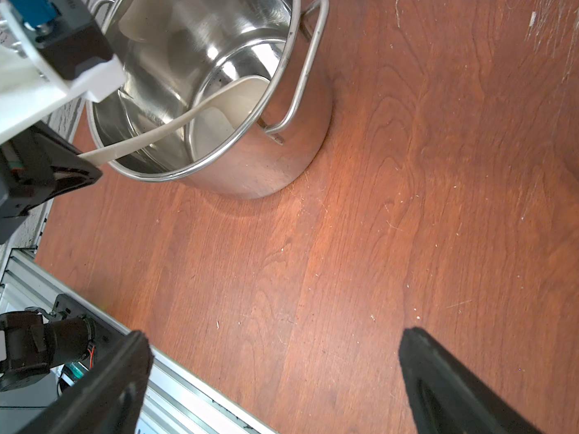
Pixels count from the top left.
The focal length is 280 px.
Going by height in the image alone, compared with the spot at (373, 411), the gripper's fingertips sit higher.
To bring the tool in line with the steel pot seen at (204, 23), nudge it left.
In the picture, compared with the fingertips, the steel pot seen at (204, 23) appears higher.
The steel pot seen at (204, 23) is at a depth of 39.7 cm.
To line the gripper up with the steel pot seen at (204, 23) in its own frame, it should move 10.9 cm left and 10.9 cm up.
